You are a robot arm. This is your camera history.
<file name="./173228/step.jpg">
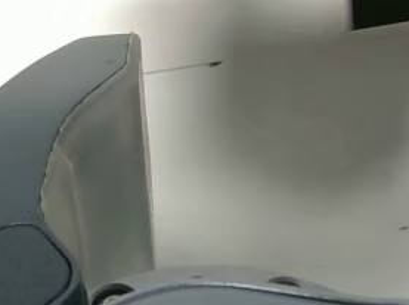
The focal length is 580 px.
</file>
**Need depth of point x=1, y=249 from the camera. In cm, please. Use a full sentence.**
From the viewpoint of this photo, point x=1, y=249 is 7.1cm away.

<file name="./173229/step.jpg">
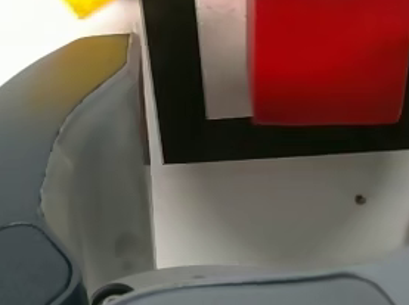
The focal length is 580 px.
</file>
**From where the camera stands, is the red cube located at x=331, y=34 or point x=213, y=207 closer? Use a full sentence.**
In this photo, of the red cube located at x=331, y=34 and point x=213, y=207, the one closer to the camera is the red cube located at x=331, y=34.

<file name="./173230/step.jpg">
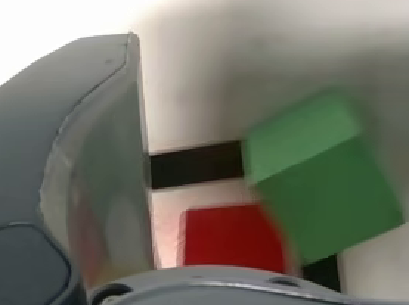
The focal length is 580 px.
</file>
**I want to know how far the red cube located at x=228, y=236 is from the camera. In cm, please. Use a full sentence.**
The distance from the camera to the red cube located at x=228, y=236 is 23.9cm.

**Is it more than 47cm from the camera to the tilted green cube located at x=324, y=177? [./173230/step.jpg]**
No

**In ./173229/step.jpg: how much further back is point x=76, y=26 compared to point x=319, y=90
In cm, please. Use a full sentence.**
The depth offset of point x=76, y=26 relative to point x=319, y=90 is 3.1cm.

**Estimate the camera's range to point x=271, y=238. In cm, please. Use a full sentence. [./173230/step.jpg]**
The depth of point x=271, y=238 is 23.5cm.

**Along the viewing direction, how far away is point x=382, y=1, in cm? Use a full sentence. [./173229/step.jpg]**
Point x=382, y=1 sits 14.6cm from the camera.

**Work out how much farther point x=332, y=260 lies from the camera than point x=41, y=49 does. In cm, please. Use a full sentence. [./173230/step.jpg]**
Point x=332, y=260 is farther from the camera than point x=41, y=49 by 4.9cm.

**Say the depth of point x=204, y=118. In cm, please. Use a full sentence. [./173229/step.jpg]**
Point x=204, y=118 sits 21.0cm from the camera.

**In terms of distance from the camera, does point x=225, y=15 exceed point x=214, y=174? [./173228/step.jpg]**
No

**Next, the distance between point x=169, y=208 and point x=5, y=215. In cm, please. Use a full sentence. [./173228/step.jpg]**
Point x=169, y=208 and point x=5, y=215 sit about 20.5cm from each other.

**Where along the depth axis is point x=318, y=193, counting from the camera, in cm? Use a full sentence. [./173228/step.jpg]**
In camera coordinates, point x=318, y=193 has a depth of 27.1cm.

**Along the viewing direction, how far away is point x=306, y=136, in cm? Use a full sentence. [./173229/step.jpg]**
Point x=306, y=136 sits 21.4cm from the camera.

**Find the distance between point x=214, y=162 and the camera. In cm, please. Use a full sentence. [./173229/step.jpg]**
Judging by eye, point x=214, y=162 is 22.0cm from the camera.

